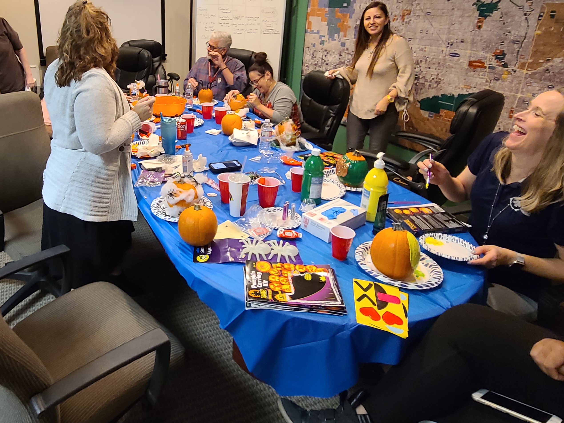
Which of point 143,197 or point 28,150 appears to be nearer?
point 143,197

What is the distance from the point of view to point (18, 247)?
1.69m

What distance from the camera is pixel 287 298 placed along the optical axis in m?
1.04

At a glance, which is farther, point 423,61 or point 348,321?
point 423,61

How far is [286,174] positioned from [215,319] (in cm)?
80

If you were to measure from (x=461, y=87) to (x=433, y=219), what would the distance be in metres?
1.95

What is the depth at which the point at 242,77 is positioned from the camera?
3.49 meters

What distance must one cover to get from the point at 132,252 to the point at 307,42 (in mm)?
3125

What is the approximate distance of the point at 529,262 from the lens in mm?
1315

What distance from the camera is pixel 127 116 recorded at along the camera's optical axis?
62.3 inches

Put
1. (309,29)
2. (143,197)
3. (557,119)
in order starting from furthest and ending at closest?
(309,29), (143,197), (557,119)

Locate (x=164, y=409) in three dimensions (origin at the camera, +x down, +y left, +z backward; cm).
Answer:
(75, 44, -153)

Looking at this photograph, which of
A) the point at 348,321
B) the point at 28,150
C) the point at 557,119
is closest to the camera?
the point at 348,321

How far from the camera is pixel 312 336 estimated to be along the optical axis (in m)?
1.01

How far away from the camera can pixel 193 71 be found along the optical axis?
3619mm

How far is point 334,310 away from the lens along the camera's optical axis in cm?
101

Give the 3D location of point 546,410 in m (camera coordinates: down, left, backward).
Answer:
(0.51, -0.68, -1.05)

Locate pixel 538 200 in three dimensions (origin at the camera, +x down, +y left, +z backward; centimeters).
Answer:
(-4, -85, -134)

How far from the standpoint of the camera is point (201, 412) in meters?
1.54

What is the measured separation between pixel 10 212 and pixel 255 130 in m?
1.29

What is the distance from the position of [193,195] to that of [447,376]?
938 mm

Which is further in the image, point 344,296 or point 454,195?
point 454,195

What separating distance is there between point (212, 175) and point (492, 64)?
2156mm
